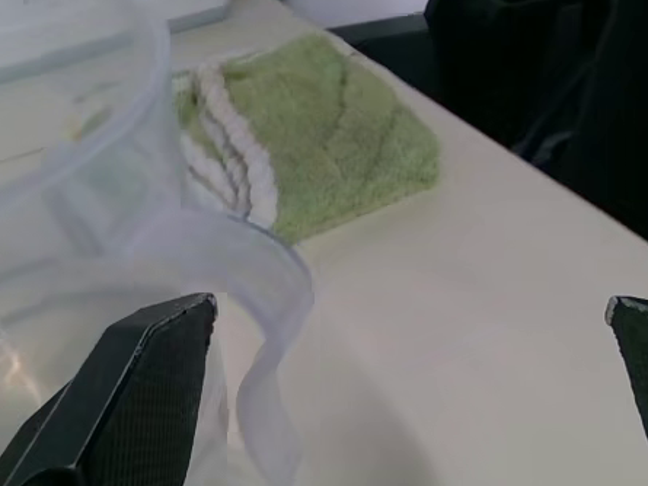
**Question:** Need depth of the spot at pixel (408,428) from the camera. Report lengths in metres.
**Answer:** around 0.145 metres

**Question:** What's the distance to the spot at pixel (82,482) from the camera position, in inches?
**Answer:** around 2.2 inches

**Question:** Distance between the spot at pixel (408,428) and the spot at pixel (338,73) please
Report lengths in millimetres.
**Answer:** around 185 millimetres

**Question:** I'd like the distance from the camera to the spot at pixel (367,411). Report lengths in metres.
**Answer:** around 0.148 metres

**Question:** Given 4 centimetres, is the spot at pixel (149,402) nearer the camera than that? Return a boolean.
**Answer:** false

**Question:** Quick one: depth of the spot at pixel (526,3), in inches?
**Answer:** around 30.4 inches

